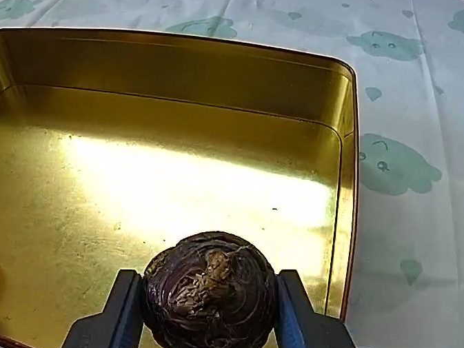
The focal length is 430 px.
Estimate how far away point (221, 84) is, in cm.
24.5
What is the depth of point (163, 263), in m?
0.115
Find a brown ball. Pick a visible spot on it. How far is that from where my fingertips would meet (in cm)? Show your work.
Where the fingertips would meet: pixel (211, 290), depth ~ 12.9 cm
Brown ball: pixel (211, 291), depth ~ 10.3 cm
Ahead = object depth - fingertip depth = 10.3 - 12.9 = -2.6 cm
Right of the fingertips ~ 0.0 cm
Down from the fingertips ~ -0.7 cm
Straight-line distance = sqrt(ahead**2 + right**2 + down**2) = sqrt((-2.6)**2 + 0.0**2 + (-0.7)**2) = 2.7 cm
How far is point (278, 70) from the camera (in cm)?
22.6
